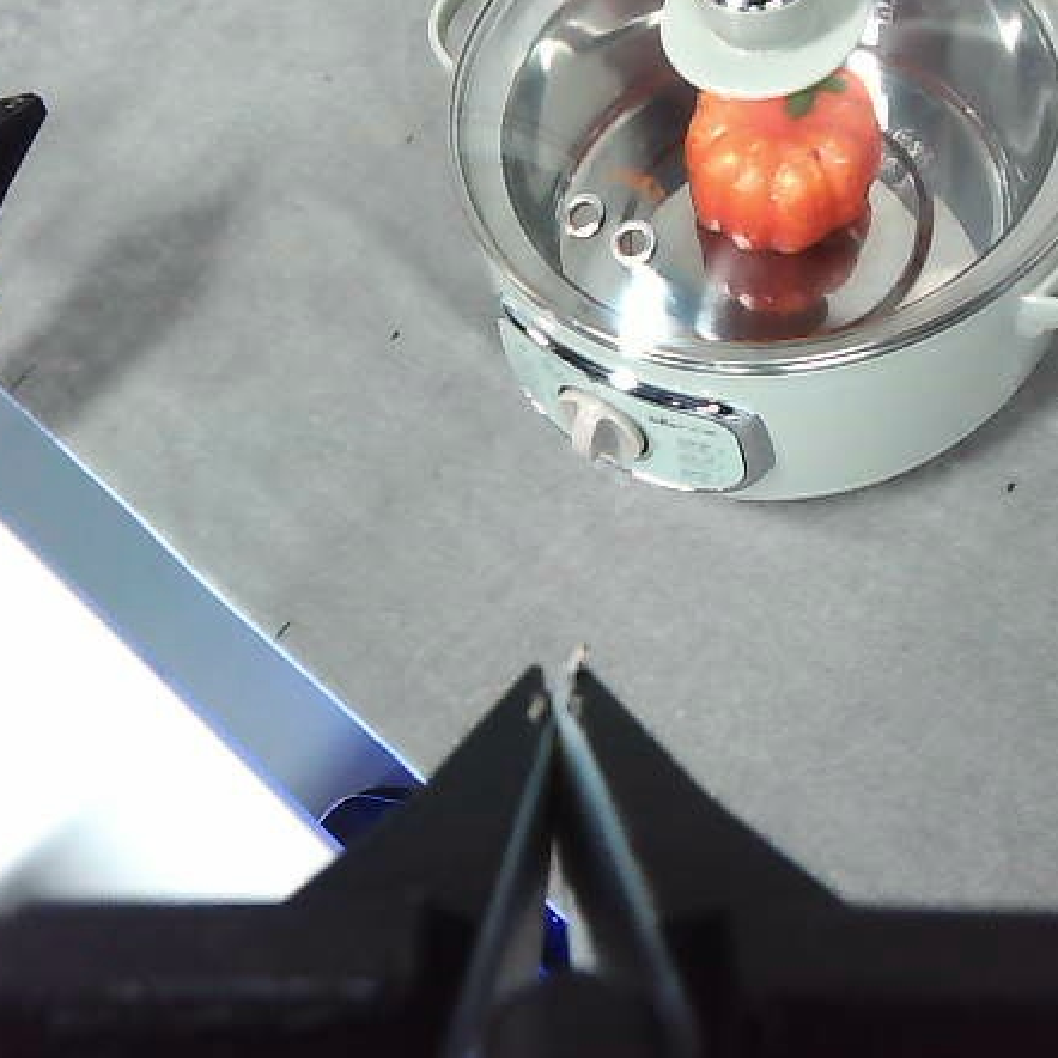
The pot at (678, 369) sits 14.4 inches from the camera.
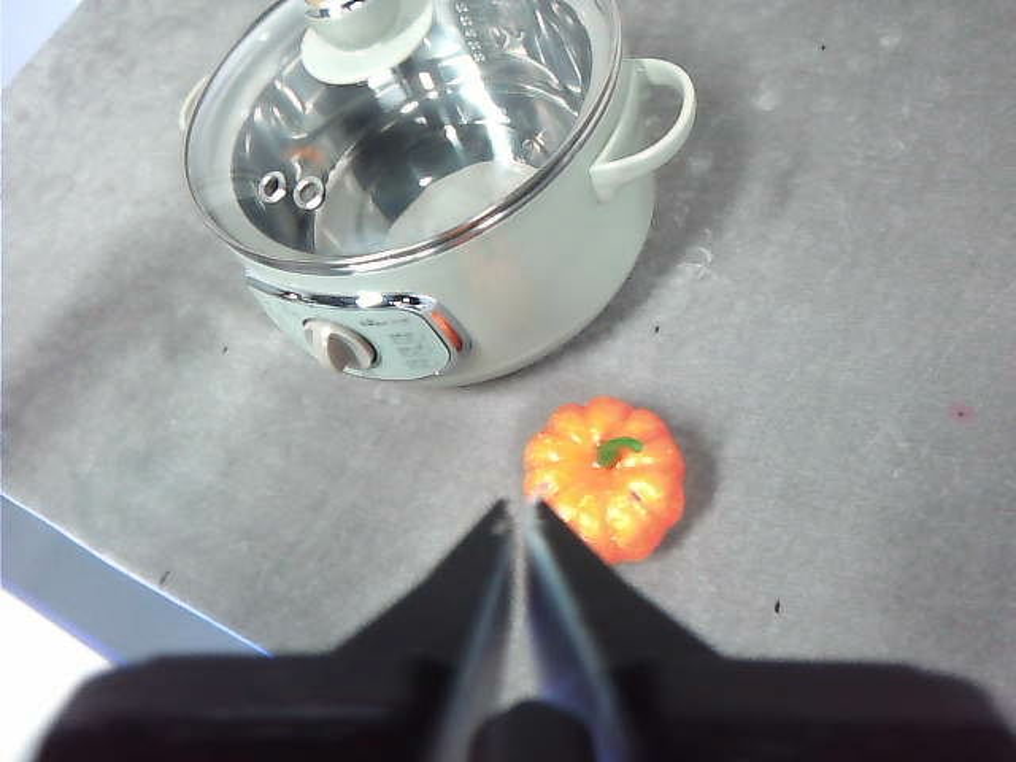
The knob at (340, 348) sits 14.3 inches from the camera.
